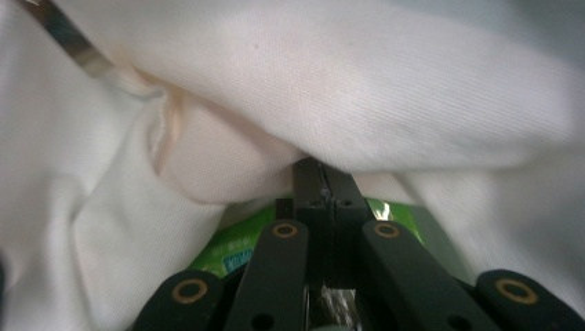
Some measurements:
So how far away from us is the packet near (238,251) in this picture in cm?

11.2

So how far away from us is pixel (244,104) in this picture in cm?

7.8

So how far away from us is pixel (302,247) in this picture in cm?

6.4

So how far away from us is pixel (358,271) in this picture in cm?

7.6

So how far away from us is pixel (209,246) in this picture in cm?

11.8

